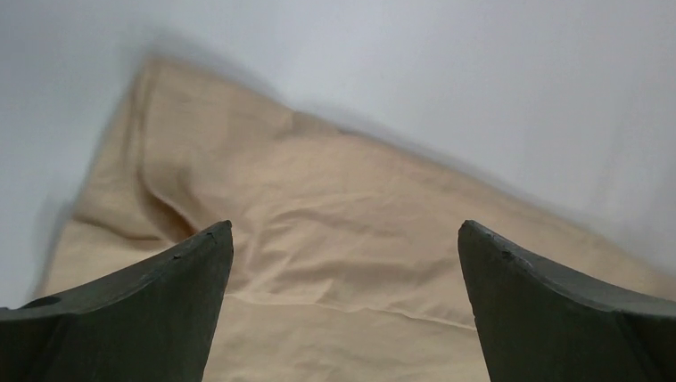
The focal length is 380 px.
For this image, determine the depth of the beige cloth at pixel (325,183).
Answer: 283mm
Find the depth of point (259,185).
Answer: 269mm
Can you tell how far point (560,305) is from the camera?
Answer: 77mm
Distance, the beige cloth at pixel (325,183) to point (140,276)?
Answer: 195mm
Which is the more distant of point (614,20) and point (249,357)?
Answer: point (614,20)
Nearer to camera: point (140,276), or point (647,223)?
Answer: point (140,276)
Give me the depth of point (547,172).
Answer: 347mm
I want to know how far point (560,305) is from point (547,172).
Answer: 310mm
